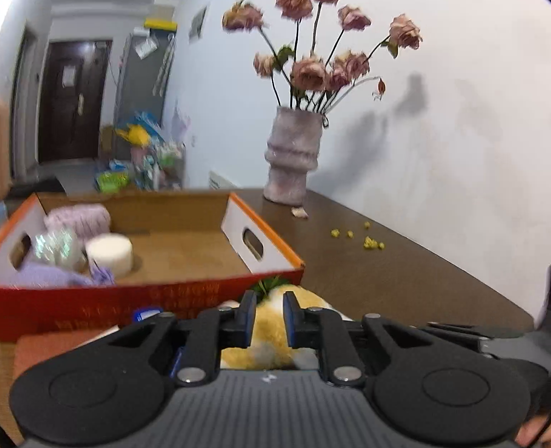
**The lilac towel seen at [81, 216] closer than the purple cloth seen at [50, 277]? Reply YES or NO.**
NO

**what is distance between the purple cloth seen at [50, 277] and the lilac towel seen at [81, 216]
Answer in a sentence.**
The segment joining the purple cloth seen at [50, 277] and the lilac towel seen at [81, 216] has a length of 12.1 centimetres.

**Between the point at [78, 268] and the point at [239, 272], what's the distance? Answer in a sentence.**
distance from the point at [78, 268] to the point at [239, 272] is roughly 21.3 centimetres

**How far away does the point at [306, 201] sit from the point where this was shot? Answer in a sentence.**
From where the picture was taken, the point at [306, 201] is about 74.4 centimetres away.

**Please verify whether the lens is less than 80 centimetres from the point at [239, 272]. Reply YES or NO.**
YES

